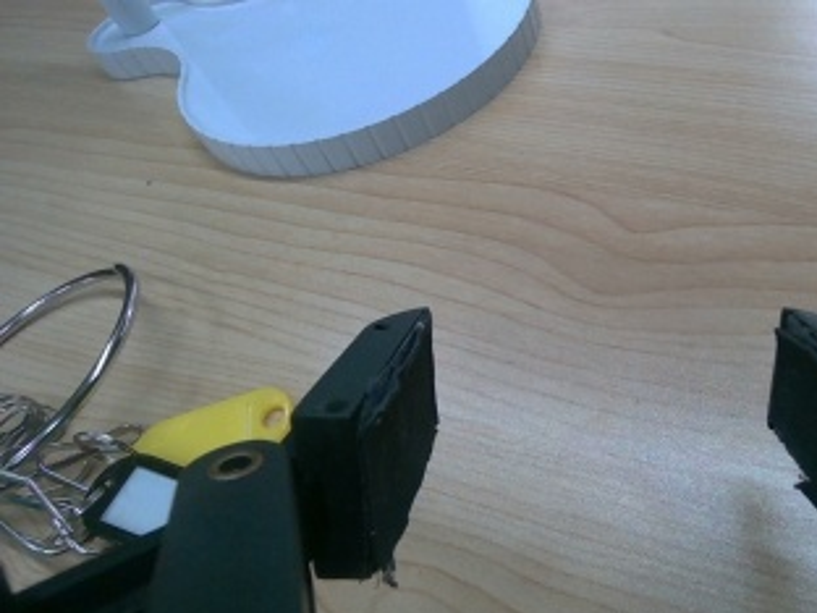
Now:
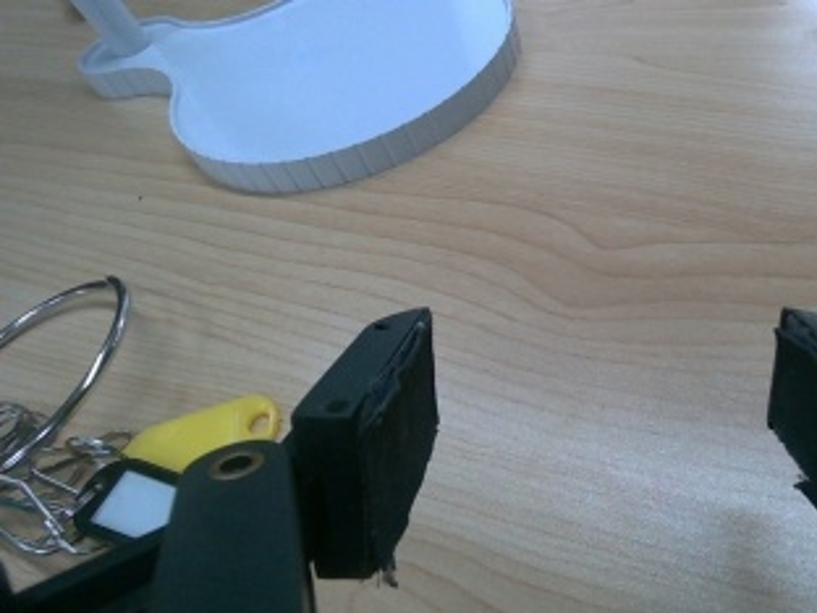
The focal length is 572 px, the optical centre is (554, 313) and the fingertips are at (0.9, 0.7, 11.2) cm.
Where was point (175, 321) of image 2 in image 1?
[186, 310]
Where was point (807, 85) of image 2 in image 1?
out of view
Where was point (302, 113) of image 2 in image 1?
[313, 94]
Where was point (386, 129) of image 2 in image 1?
[398, 111]
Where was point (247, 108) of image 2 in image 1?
[257, 88]
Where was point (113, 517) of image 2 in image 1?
[124, 515]
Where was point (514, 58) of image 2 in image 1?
[534, 34]
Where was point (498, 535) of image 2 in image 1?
[526, 537]
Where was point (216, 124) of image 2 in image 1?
[226, 104]
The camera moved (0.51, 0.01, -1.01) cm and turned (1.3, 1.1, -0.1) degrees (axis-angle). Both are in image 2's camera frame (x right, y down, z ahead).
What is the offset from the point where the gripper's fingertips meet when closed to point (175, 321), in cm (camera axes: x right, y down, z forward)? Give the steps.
Same point in image 1: (186, 310)
Lens distortion: small
Corrected for the turn = (186, 310) rotated by (-1.3, -1.1, 0.1) degrees = (170, 322)
Parallax in x = 170 - 175 = -5 px, too small to triangulate
Depth ≈ 20.2 cm
Right of the camera = (x - centre x) · depth / focal length = (175 - 554) · 20.2 / 572 = -13.4 cm
Down from the camera = (y - centre y) · depth / focal length = (321 - 313) · 20.2 / 572 = 0.3 cm
Offset = (right, down, depth) - fingertips = (-13.4, 0.3, 20.2) - (0.9, 0.7, 11.2) = (-14.3, -0.4, 9.0) cm
Between the fingers? no
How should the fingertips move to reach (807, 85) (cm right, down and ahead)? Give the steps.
Same point in image 1: out of view, so can't triangulate
Depth ≈ 22.0 cm
Right of the camera ≈ 9.9 cm
Down from the camera ≈ -8.9 cm
Offset = (right, down, depth) - fingertips = (9.9, -8.9, 22.0) - (0.9, 0.7, 11.2) = (9.0, -9.6, 10.8) cm
Between the fingers? no
